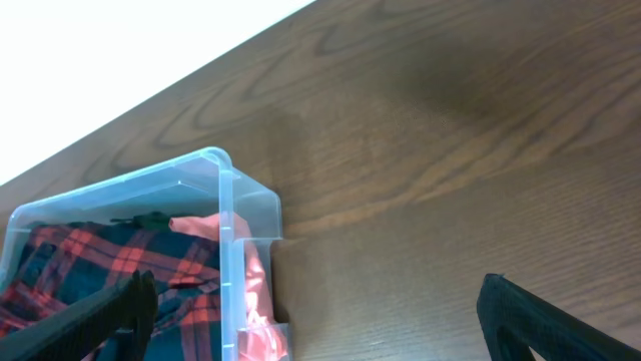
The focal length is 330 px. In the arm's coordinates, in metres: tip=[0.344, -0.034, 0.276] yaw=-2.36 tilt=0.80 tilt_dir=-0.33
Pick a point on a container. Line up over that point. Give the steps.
Container: pixel (225, 191)
Going straight down, the gripper lands at: (430, 279)
Error right in the picture ≈ -0.173 m
Error up in the picture ≈ 0.084 m
Picture right, in the arm's axes = (cos(yaw), sin(yaw)) = (cos(-2.36), sin(-2.36)) = (-0.710, -0.704)
Picture up, in the arm's axes = (-sin(yaw), cos(yaw)) = (0.704, -0.710)
Move = error right · picture right + error up · picture up = -0.173 · (-0.710, -0.704) + 0.084 · (0.704, -0.710) = (0.182, 0.062) m
New position = tip + move = (0.344, -0.034) + (0.182, 0.062) = (0.526, 0.028) m
Distance to move = √(0.182² + 0.062²) = 0.192 m
Lined up before moving (within 0.02 m)? 0.192 ≥ 0.02, so no
